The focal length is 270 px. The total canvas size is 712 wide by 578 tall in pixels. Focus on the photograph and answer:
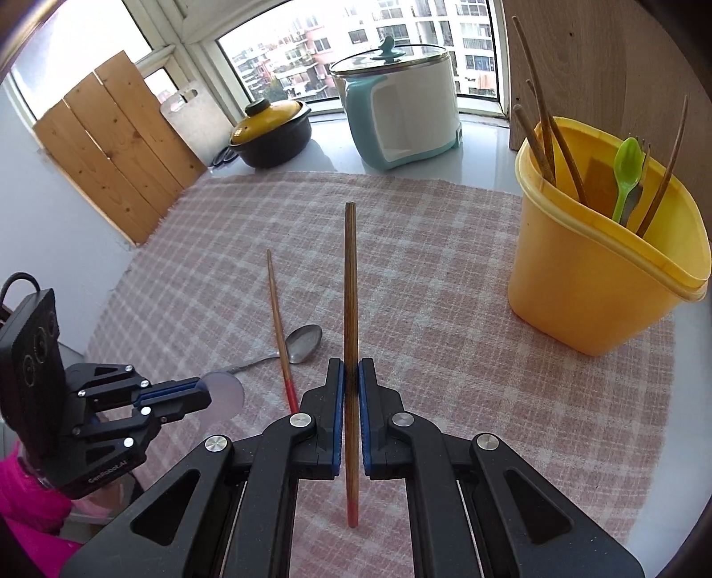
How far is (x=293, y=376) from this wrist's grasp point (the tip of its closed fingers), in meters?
0.132

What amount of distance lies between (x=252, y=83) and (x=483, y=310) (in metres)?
0.771

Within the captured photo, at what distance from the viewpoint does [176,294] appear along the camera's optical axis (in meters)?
0.363

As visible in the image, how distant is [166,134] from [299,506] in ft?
2.450

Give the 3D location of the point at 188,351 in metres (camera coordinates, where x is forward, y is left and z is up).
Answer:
(0.299, 0.206, -0.071)

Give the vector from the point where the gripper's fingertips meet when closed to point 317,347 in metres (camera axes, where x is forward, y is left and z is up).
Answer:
(0.115, 0.032, -0.010)

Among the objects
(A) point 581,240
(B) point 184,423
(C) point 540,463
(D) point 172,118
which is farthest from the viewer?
(D) point 172,118

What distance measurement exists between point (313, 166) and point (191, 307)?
0.293m

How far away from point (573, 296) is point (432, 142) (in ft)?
0.921

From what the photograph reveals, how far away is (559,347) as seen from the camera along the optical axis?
0.593 feet

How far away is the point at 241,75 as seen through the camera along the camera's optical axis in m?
0.519

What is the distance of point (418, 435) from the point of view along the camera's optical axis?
0.070 meters

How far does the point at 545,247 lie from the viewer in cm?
12.3

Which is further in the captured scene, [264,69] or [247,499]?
[264,69]

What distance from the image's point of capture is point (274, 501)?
1.81 inches

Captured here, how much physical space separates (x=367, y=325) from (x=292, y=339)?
2.97 inches

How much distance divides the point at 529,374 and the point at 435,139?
0.306m

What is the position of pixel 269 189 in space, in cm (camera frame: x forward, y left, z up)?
(41.6, 13.5, 17.6)

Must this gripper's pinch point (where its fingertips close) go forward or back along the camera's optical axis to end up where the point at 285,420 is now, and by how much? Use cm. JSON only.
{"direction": "back", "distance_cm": 5.2}

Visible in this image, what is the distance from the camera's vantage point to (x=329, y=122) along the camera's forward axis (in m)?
0.507

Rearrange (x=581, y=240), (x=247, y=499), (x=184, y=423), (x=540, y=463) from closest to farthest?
1. (x=247, y=499)
2. (x=581, y=240)
3. (x=540, y=463)
4. (x=184, y=423)

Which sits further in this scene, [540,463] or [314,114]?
[314,114]

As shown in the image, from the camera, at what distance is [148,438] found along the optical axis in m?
0.119

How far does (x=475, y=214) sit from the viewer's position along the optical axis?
27.2 centimetres

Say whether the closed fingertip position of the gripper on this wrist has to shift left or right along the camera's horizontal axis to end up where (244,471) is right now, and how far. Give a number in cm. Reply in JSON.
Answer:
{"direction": "left", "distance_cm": 3.2}

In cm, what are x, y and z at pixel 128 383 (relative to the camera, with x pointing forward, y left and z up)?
(14.6, 16.6, -6.5)

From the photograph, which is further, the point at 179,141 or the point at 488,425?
the point at 179,141
